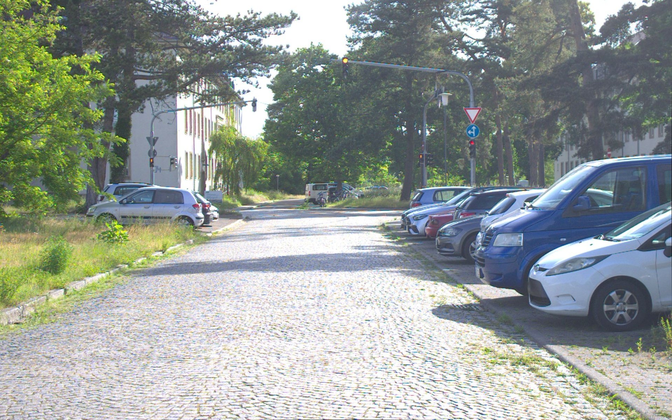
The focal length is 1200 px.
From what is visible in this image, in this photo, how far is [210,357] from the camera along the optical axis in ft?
35.7

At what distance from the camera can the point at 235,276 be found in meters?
20.2

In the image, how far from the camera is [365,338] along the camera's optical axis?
12.3 metres

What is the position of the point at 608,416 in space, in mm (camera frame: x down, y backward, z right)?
(1496, -8559, 1963)

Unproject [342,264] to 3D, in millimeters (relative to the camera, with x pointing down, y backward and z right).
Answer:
(1130, -23133, 163)

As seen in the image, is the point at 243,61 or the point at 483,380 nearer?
the point at 483,380

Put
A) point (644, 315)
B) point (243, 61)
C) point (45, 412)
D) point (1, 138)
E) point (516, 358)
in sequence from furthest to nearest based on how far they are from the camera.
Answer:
1. point (243, 61)
2. point (1, 138)
3. point (644, 315)
4. point (516, 358)
5. point (45, 412)

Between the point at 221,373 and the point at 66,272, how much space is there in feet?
32.0

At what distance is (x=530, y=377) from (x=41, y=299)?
8.21 meters

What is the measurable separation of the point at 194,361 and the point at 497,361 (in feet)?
9.08

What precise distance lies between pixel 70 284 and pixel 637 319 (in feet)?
28.8

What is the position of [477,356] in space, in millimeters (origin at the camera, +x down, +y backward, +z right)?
(1407, -11287, 1354)

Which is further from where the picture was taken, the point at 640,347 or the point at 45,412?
the point at 640,347

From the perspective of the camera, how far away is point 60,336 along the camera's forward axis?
41.9 ft

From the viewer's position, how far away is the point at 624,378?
395 inches

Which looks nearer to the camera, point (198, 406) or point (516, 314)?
point (198, 406)

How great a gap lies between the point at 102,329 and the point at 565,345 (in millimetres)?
4996

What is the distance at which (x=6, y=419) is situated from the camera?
8.06 meters

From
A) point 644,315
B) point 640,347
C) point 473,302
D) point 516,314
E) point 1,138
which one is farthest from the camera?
point 1,138

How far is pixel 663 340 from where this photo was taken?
1230 centimetres

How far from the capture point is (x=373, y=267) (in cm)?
2244

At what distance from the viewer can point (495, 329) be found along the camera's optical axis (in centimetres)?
1371

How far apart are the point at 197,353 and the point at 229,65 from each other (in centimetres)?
4520
